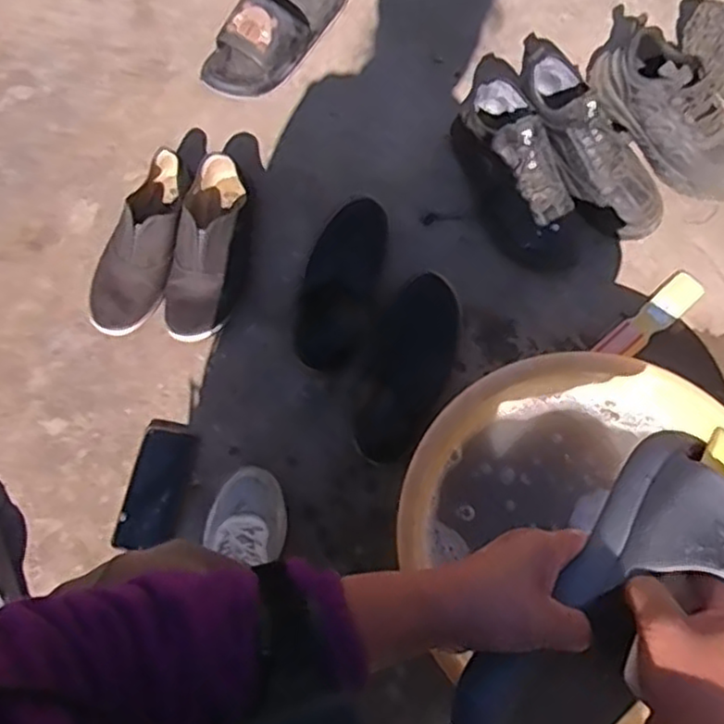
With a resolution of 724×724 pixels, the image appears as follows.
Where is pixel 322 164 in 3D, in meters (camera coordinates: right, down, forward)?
(-0.061, -0.305, 1.081)

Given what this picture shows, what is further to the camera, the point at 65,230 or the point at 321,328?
the point at 65,230

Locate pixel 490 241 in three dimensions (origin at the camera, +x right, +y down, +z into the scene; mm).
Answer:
(186, -175, 1017)

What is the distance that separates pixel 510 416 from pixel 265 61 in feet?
2.23

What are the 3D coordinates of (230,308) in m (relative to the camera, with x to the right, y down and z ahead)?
(-0.185, -0.074, 0.980)

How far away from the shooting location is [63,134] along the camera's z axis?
1.14 m

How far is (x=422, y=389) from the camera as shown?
95.1 centimetres

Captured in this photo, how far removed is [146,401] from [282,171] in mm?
407

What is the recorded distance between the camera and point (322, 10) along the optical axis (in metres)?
1.17

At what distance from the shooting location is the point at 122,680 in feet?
1.10

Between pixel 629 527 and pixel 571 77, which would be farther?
pixel 571 77

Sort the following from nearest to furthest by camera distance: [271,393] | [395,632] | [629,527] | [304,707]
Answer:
[304,707] → [395,632] → [629,527] → [271,393]

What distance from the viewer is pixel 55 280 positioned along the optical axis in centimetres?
103.0

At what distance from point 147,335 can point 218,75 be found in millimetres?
453

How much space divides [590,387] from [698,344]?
0.703 ft

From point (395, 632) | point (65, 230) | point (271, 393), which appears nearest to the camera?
point (395, 632)

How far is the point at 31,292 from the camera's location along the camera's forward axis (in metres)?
1.02

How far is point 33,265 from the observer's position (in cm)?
103.2

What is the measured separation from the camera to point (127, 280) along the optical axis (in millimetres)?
981

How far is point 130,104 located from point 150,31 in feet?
0.66

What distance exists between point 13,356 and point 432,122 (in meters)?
0.71

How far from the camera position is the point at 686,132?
38.78 inches

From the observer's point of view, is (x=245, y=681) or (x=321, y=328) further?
(x=321, y=328)
